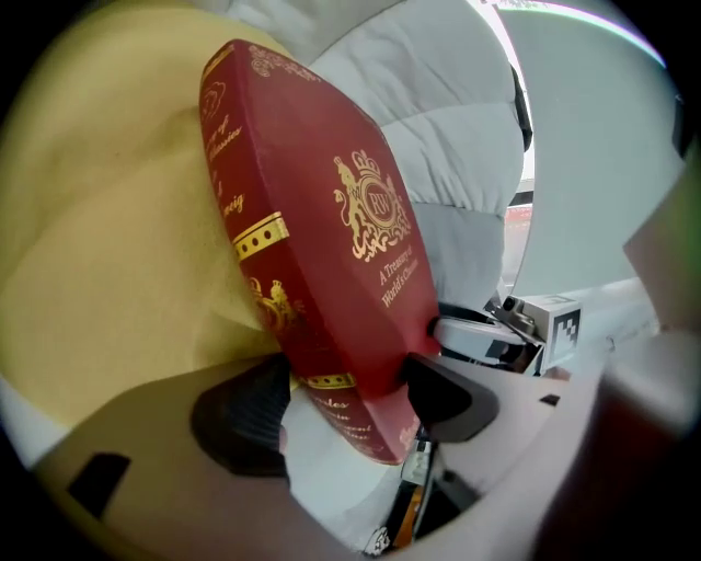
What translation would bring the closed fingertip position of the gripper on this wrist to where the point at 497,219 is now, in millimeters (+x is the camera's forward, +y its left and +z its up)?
(146, -292, 175)

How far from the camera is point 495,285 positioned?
11.45 inches

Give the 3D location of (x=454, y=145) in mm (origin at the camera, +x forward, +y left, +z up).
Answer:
(186, -161, 206)

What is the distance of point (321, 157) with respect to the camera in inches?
2.50

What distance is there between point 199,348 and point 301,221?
0.080 m

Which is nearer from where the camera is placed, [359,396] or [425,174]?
[359,396]

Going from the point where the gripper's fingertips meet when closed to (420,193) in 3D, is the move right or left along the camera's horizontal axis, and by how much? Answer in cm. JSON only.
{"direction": "right", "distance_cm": 11.1}

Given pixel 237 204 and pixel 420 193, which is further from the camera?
pixel 420 193

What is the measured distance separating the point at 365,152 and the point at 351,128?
0.063 feet

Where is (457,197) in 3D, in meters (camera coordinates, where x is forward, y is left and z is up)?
(0.238, -0.187, 0.141)

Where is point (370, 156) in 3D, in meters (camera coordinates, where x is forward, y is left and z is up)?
(0.100, -0.016, 0.087)

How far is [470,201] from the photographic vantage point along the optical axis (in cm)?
23.8

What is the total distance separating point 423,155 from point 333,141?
0.214m

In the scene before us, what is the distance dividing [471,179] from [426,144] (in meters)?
0.098

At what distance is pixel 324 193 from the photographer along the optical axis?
63mm

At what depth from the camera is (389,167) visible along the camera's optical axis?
118 millimetres

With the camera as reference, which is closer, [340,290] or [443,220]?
[340,290]

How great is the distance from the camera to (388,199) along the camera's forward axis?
4.23 inches

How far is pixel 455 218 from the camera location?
0.248 meters

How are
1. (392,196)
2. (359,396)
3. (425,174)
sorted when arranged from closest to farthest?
1. (359,396)
2. (392,196)
3. (425,174)

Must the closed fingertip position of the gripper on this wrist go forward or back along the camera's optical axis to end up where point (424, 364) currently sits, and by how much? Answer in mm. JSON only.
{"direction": "back", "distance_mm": 46}

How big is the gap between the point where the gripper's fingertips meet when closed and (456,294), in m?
0.238

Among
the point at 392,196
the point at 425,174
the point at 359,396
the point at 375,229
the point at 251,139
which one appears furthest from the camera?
the point at 425,174

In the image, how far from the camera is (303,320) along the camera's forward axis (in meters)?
0.072

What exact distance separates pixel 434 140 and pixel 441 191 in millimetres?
82

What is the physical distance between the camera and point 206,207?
0.197ft
